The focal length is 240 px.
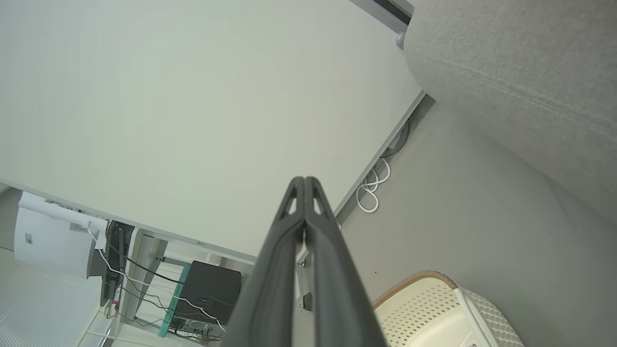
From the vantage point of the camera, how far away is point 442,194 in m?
0.606

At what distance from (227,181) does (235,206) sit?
11.1 cm

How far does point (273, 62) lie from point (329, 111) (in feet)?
0.700

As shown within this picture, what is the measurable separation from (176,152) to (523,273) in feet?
2.960

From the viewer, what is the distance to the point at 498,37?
0.204 metres

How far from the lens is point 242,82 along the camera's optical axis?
0.656 meters

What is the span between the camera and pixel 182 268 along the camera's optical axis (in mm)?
2111

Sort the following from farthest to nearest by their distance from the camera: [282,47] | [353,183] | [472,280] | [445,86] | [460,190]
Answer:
1. [353,183]
2. [282,47]
3. [460,190]
4. [472,280]
5. [445,86]

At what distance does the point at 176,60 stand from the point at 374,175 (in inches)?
29.13

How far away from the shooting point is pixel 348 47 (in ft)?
2.087

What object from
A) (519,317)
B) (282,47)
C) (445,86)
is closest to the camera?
(445,86)

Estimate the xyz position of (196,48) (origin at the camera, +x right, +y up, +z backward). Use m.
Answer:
(-0.283, 0.321, -0.602)

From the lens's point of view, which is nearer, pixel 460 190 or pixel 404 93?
pixel 460 190

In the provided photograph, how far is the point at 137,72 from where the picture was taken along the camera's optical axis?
0.616m

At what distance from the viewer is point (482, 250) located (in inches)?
18.47

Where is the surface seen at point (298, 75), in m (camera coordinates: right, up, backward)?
(-0.022, 0.272, -0.661)

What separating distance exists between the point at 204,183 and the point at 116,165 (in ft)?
0.904

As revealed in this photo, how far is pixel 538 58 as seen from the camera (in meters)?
0.169

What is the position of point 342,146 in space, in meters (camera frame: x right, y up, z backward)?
(0.125, 0.087, -0.790)

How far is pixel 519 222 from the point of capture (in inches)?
16.81

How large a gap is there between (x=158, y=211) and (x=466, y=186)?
3.217 ft

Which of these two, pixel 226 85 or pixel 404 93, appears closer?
pixel 226 85

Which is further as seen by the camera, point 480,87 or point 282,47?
point 282,47
